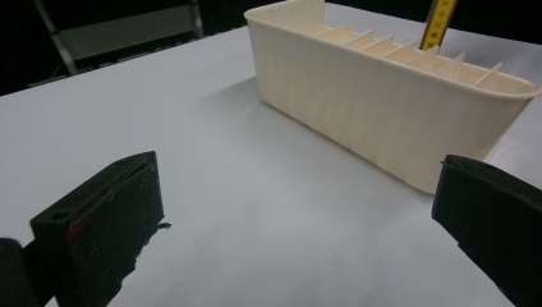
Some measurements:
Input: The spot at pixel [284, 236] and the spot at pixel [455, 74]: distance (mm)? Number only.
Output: 220
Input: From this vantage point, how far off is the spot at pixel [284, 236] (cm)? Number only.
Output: 18.6
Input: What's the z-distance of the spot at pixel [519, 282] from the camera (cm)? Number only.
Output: 6.4
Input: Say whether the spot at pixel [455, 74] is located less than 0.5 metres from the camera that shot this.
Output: yes
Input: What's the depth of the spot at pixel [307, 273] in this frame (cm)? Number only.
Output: 16.6
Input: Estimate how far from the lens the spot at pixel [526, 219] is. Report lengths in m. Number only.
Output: 0.061
